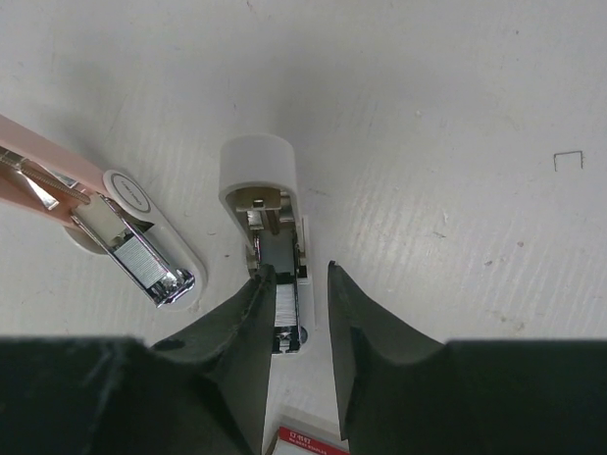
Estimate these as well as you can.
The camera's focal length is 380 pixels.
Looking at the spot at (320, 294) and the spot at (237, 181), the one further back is the spot at (320, 294).
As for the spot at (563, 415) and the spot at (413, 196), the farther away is the spot at (413, 196).
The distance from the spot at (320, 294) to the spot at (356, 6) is 5.0 inches.
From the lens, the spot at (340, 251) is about 6.9 inches away.
